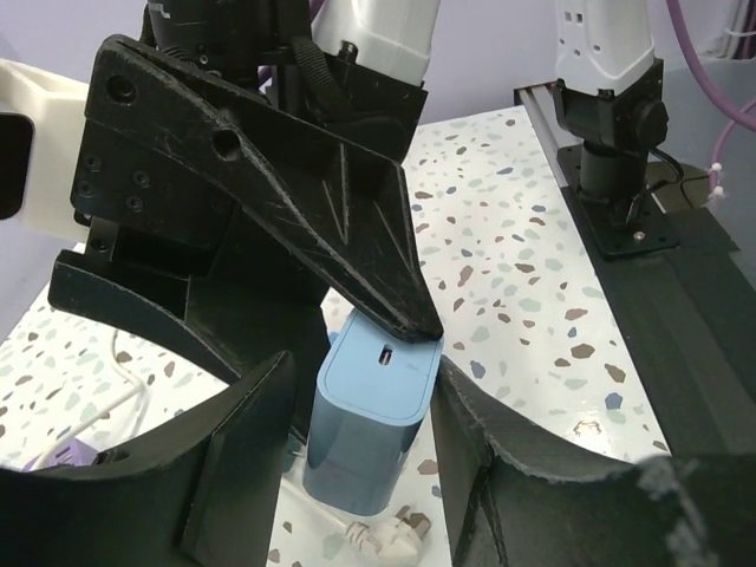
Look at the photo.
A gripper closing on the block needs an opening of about 2.6 cm.
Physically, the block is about 5.0 cm in length.
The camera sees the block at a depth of 10.9 cm.
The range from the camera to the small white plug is 29.3 cm.
